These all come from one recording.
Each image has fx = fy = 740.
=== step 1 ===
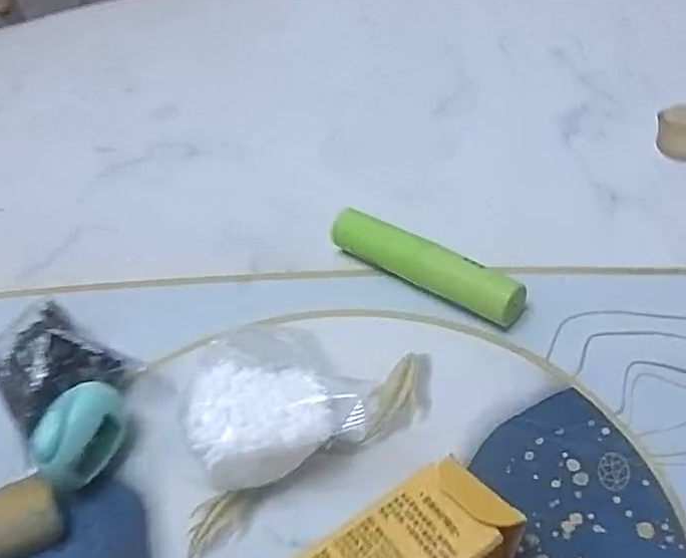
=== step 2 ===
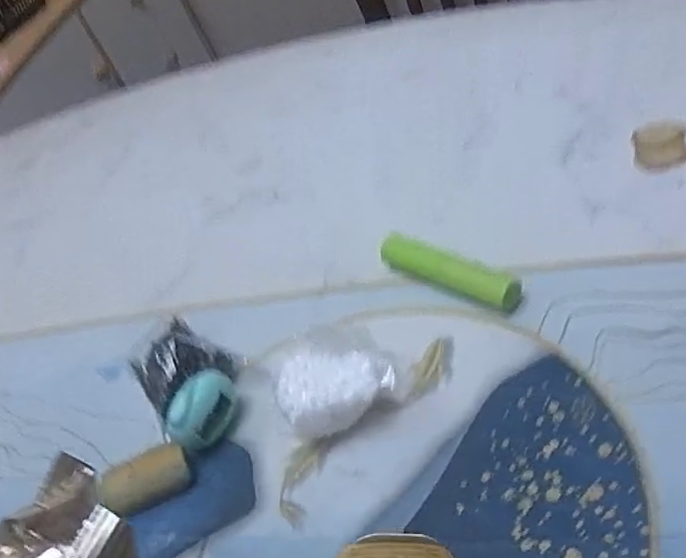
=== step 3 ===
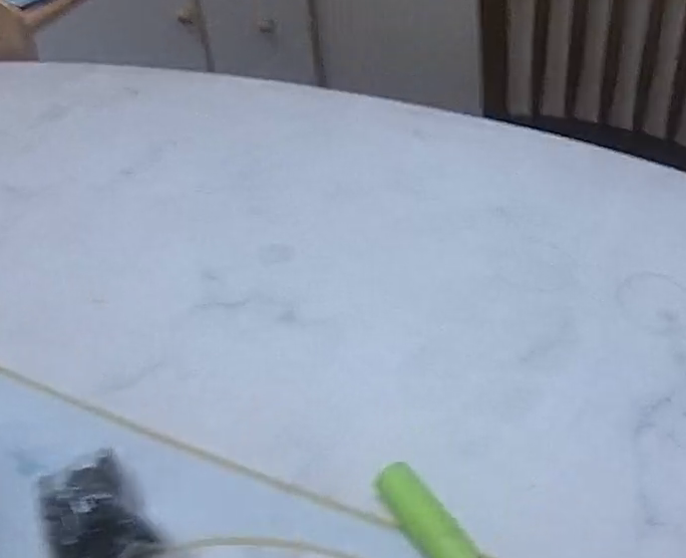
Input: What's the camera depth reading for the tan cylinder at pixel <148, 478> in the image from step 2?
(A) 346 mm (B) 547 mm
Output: A
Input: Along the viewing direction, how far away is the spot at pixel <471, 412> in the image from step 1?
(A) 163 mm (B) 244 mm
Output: B
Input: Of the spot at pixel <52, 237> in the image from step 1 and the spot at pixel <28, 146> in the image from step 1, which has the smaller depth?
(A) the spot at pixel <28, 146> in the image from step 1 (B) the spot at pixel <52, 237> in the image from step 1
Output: B
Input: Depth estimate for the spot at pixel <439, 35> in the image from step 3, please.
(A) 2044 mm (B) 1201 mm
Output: B
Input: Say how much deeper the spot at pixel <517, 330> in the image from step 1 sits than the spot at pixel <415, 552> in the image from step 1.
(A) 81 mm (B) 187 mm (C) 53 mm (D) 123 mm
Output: A
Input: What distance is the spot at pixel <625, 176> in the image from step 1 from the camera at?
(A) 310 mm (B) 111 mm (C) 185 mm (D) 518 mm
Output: A
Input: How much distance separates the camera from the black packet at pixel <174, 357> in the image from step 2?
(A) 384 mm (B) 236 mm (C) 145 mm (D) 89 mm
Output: A
